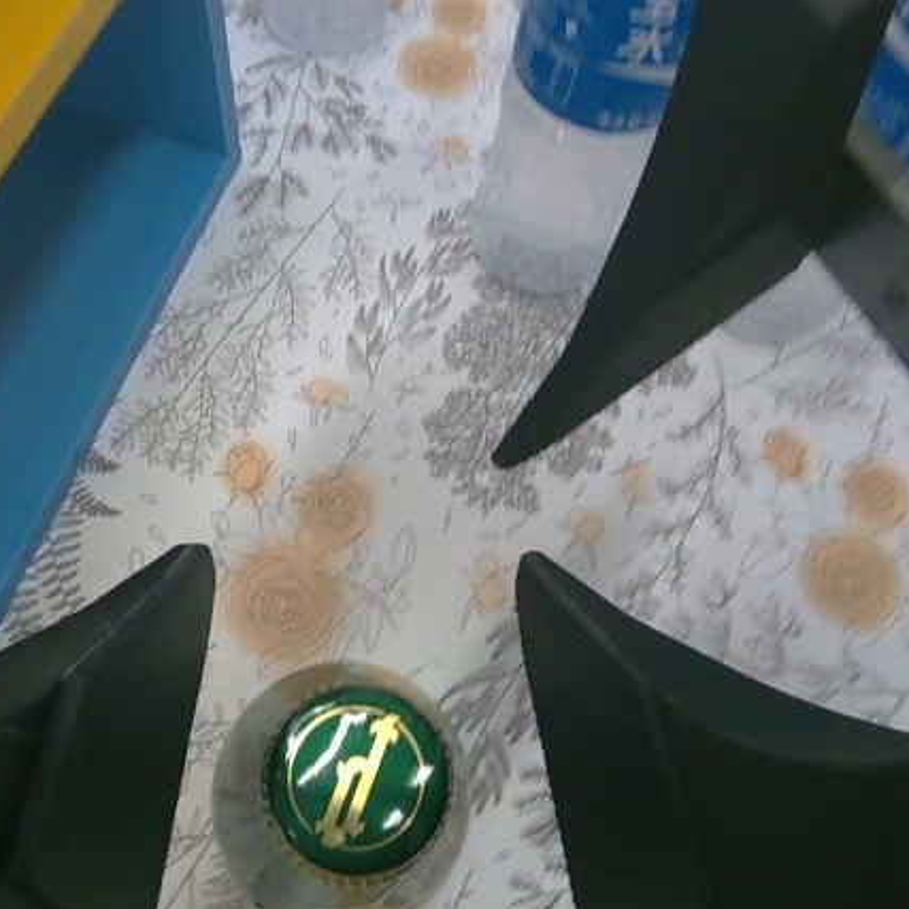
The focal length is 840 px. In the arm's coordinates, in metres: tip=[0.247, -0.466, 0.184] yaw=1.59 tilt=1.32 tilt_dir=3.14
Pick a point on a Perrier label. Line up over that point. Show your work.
Perrier label: at (337, 780)
Going straight down, the gripper lands at: (330, 714)
Error right in the picture ≈ -0.004 m
Error up in the picture ≈ -0.037 m
Picture right, in the arm's axes = (cos(yaw), sin(yaw)) = (cos(1.59), sin(1.59)) = (-0.019, 1.000)
Picture up, in the arm's axes = (-sin(yaw), cos(yaw)) = (-1.000, -0.019)
Move = error right × picture right + error up × picture up = -0.004 × (-0.019, 1.000) + (-0.037) × (-1.000, -0.019) = (0.037, -0.003) m
New position = tip + move = (0.247, -0.466) + (0.037, -0.003) = (0.284, -0.469) m
Length of the move = √(0.037² + (-0.003)²) = 0.037 m
Lined up to begin with (within 0.02 m)? 0.037 ≥ 0.02, so no
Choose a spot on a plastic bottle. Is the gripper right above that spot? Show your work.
Plastic bottle: at (607, 11)
Going straight down, the gripper lands at: (330, 714)
Error right in the picture ≈ 0.072 m
Error up in the picture ≈ 0.177 m
Picture right, in the arm's axes = (cos(yaw), sin(yaw)) = (cos(1.59), sin(1.59)) = (-0.019, 1.000)
Picture up, in the arm's axes = (-sin(yaw), cos(yaw)) = (-1.000, -0.019)
Move = error right × picture right + error up × picture up = 0.072 × (-0.019, 1.000) + 0.177 × (-1.000, -0.019) = (-0.178, 0.069) m
New position = tip + move = (0.247, -0.466) + (-0.178, 0.069) = (0.069, -0.397) m
Length of the move = √((-0.178)² + 0.069²) = 0.191 m
Lined up (within 0.02 m)? 0.191 ≥ 0.02, so no
